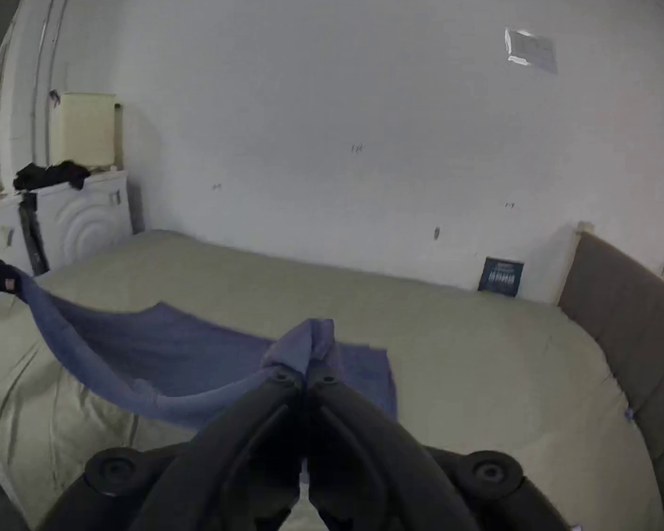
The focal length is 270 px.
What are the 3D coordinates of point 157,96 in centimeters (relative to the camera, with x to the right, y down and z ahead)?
(-93.0, -90.5, 103.5)

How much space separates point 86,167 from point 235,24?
102.5 cm

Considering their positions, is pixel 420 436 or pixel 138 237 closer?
pixel 420 436

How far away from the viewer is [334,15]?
73.7cm

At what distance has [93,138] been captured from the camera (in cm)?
96.7

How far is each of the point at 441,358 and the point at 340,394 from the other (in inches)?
23.23

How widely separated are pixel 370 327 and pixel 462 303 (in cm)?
36.8

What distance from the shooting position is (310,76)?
2.832ft

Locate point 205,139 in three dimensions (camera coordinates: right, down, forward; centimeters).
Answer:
(-59.0, -58.7, 106.6)

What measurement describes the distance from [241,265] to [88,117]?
1.266 m

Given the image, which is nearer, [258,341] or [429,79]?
[258,341]

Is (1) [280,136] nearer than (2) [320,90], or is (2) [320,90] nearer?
(2) [320,90]

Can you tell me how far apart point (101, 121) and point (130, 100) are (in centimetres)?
23.0

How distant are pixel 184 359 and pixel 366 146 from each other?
0.891m

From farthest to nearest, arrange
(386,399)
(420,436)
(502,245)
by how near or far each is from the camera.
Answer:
(502,245) > (386,399) > (420,436)

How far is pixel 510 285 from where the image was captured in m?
0.951

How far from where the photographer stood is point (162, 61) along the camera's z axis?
94.8 centimetres

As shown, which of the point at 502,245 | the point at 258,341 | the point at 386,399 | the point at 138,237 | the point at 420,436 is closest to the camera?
the point at 420,436

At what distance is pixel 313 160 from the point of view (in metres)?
0.987

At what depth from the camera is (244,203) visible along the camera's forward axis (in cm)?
113.1

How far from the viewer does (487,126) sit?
781 millimetres

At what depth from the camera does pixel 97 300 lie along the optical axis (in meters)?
0.604

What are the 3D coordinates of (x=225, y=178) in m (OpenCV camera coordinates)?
(-0.481, -0.393, 1.112)
